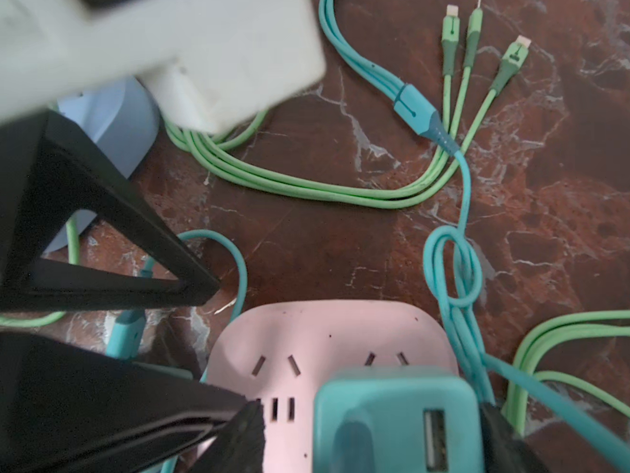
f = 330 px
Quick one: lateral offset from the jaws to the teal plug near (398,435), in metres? Best guess: 0.009 m to the right.
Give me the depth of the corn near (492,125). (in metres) The camera can't see the corn from here.
